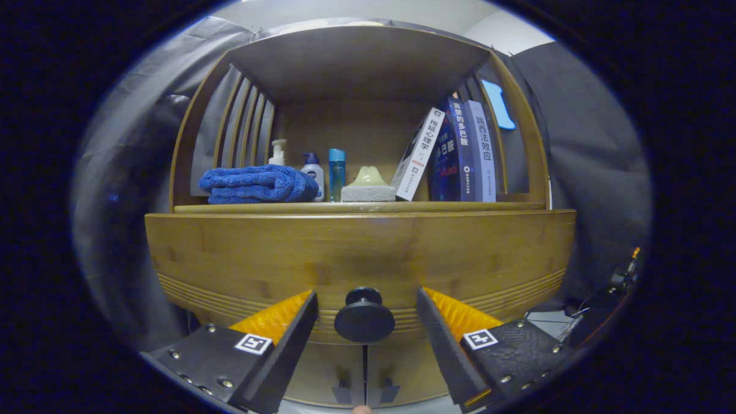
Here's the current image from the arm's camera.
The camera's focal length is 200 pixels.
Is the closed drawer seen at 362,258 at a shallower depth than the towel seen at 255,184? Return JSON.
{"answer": true}
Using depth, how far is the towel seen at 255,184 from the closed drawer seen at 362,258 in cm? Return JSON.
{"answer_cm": 19}
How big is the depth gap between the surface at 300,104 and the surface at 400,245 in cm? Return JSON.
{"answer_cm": 35}
